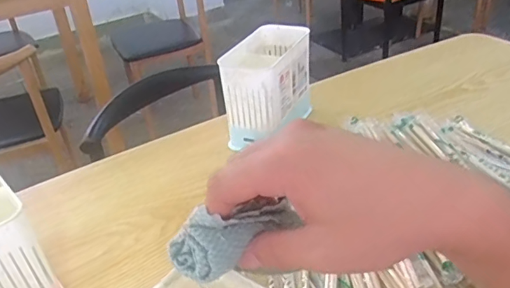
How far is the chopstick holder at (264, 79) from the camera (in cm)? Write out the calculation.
Endpoints: (265, 24), (265, 137)
True size ≈ 15.6 cm
Apparent size = 137 − 24 = 113 px
Focal length ≈ 480 px
Distance = focal length × true size / apparent size = 480 × 15.6 / 113 = 66.3 cm
